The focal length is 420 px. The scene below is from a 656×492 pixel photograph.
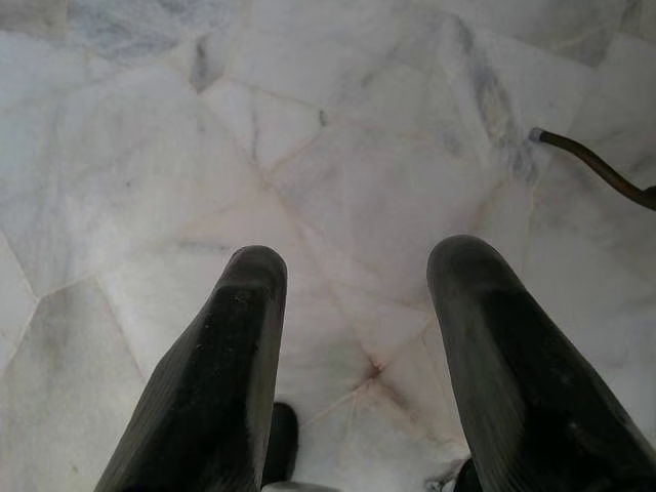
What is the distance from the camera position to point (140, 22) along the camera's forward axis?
0.732 metres

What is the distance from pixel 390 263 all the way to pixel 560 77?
550 millimetres

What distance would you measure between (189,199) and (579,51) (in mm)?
844

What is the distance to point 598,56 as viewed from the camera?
87.5 cm

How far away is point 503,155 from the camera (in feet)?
2.569

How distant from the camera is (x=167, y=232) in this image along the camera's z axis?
659 millimetres

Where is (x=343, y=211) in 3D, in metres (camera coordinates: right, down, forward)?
(0.020, -0.056, 0.704)

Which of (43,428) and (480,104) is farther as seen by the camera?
(480,104)

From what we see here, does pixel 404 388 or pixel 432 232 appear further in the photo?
pixel 432 232

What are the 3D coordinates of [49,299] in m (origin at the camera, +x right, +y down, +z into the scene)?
(-0.423, 0.082, 0.621)

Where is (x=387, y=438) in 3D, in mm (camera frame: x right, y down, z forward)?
(85, 295, 634)

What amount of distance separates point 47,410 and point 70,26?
627mm

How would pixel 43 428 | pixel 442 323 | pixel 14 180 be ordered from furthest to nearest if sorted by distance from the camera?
pixel 14 180 > pixel 43 428 > pixel 442 323

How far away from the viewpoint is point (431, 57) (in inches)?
31.94

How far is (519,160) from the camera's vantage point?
78.7 cm

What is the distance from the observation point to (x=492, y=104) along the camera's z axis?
2.647 feet

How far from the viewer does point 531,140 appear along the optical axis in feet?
2.633

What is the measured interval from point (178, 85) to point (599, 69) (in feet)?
2.761

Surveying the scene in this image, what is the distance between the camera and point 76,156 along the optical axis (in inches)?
26.32

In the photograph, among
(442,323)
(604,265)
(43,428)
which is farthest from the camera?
(604,265)

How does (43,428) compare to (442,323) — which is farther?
(43,428)

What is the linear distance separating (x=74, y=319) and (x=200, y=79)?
44.0 cm

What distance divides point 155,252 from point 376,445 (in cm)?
45.1
